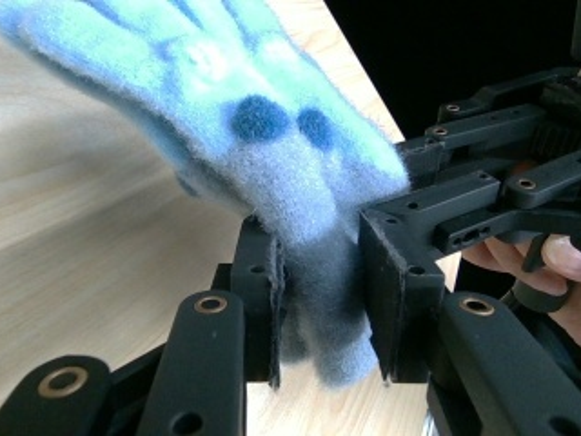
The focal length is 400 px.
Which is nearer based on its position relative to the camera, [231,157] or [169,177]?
[231,157]

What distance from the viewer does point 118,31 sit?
0.08 meters

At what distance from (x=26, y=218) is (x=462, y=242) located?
0.14 meters

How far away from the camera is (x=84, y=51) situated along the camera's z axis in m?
0.08

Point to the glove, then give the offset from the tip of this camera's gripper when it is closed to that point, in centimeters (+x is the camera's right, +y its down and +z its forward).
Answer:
(264, 137), offset (-1.3, -2.4, -3.5)

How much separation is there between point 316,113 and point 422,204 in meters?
0.04

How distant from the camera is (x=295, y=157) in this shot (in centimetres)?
8.1

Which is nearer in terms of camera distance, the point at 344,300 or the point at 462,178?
the point at 344,300

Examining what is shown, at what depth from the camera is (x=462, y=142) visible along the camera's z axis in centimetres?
14.9

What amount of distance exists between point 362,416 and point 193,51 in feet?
0.64

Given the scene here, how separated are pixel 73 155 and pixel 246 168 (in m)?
0.10

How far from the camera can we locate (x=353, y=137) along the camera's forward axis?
96mm

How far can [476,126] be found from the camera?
0.492ft

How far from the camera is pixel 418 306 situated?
0.06m

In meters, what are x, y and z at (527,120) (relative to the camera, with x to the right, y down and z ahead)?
(0.090, -0.037, 0.151)

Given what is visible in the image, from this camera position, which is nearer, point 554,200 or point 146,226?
point 554,200

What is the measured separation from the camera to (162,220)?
0.532 feet

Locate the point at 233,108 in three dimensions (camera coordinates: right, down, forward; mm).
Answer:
(-12, -22, 80)
